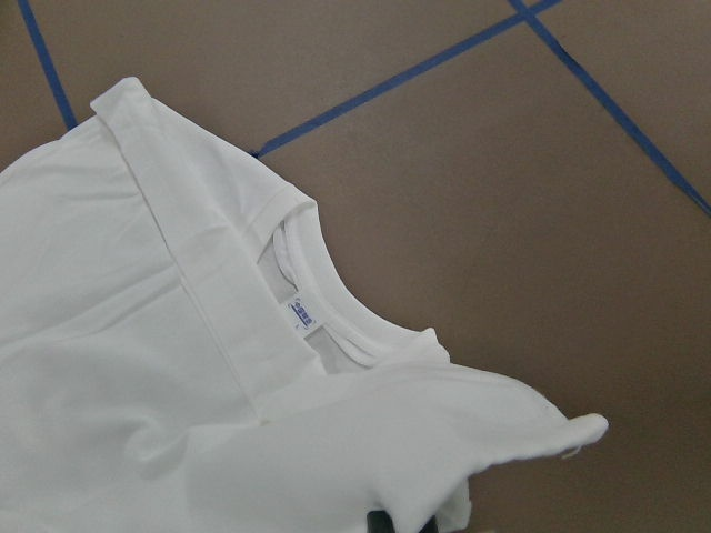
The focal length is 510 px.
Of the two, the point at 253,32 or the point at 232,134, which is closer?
the point at 232,134

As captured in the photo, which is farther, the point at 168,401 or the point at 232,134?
the point at 232,134

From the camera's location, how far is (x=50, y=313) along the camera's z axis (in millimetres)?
376

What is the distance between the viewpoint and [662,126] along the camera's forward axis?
0.404 m

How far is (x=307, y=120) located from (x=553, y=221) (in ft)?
0.710

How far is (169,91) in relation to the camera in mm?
463

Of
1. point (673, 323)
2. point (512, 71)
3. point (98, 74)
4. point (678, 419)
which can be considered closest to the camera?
point (678, 419)

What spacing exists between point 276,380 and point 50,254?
207mm

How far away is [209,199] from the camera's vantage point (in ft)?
1.310

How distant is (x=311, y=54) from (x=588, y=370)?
1.138ft

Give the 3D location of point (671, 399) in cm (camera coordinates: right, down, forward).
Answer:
(20.3, 8.7, 33.1)

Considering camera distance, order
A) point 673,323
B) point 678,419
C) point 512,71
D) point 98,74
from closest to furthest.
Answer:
point 678,419
point 673,323
point 512,71
point 98,74

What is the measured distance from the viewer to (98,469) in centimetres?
33.6

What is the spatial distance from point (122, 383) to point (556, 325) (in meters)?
0.300

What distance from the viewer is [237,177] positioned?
0.405m

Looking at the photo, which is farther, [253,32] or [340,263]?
[253,32]

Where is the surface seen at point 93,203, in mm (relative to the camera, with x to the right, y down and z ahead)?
(-209, -49, 408)

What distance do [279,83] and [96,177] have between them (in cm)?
17.2

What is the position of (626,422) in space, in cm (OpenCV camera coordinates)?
(17.2, 10.1, 32.8)

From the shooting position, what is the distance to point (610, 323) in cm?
35.2

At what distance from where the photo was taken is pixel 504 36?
17.75 inches

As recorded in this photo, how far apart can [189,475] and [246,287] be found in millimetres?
128

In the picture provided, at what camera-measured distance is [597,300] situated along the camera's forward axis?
0.359m
